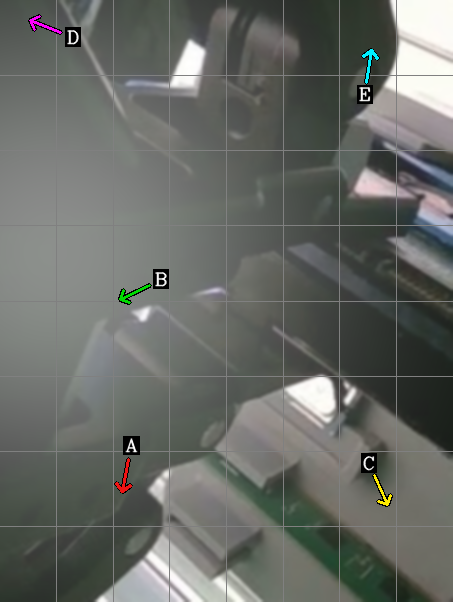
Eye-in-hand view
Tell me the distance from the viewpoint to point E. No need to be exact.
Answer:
Its depth is about 11 cm.
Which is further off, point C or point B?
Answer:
I'd go with point C.
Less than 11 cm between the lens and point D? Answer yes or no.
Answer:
yes
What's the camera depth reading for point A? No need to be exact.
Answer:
11 cm.
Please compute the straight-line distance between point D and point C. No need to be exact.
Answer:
approx 26 cm
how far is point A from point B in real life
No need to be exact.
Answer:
It's about 3 cm.
